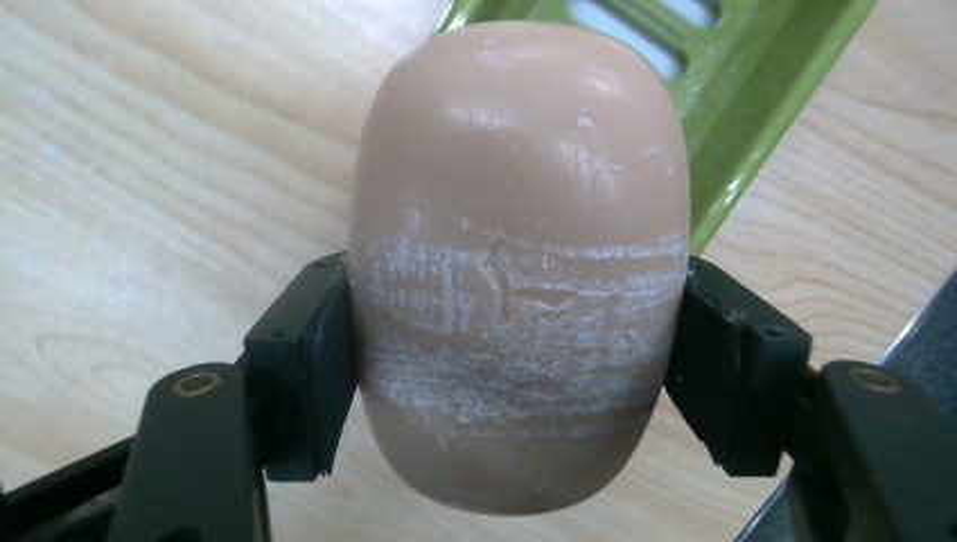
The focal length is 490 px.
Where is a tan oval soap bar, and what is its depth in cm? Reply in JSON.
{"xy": [520, 231], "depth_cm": 6.8}
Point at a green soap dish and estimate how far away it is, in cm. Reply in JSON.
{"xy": [743, 53], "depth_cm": 15.1}
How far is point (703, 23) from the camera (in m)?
0.15
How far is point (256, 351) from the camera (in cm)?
6.6
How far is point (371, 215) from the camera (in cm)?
7.4
